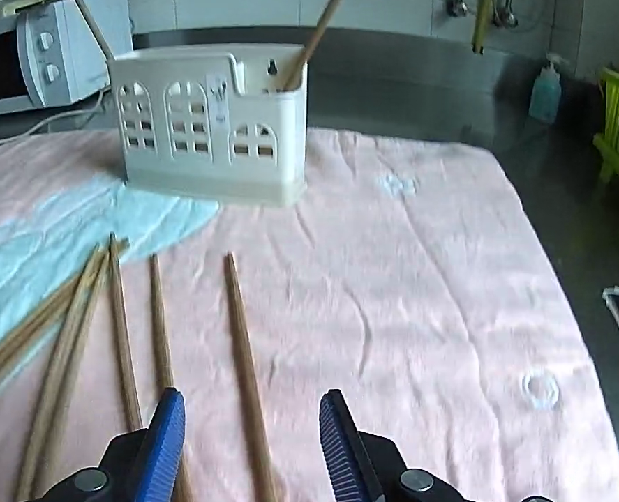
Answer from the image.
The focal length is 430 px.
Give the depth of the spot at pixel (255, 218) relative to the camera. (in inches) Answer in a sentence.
From the lens, the spot at pixel (255, 218) is about 15.2 inches away.
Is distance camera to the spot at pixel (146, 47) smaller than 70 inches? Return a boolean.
true
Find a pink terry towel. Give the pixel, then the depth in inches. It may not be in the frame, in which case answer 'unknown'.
(425, 307), 11.6 inches
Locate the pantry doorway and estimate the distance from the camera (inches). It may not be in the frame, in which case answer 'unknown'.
unknown
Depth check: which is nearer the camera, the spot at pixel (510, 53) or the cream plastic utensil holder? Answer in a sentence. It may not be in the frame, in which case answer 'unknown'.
Comparing the spot at pixel (510, 53) with the cream plastic utensil holder, the nearer to the camera is the cream plastic utensil holder.
